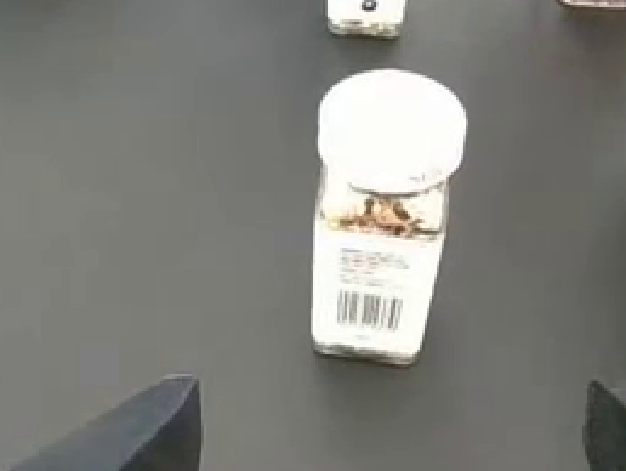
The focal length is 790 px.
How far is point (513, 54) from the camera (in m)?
0.441
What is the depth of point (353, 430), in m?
0.291
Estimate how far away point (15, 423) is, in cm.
28.8
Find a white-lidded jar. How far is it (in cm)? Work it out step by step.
Pixel: (391, 112)
Edges: (317, 214), (445, 219)
Apparent size = sqrt((445 - 317)^2 + (219 - 214)^2) = 128 px
Actual size: about 4.1 cm
Depth = focal length * actual size / apparent size = 790 * 4.1 / 128 = 25.3 cm
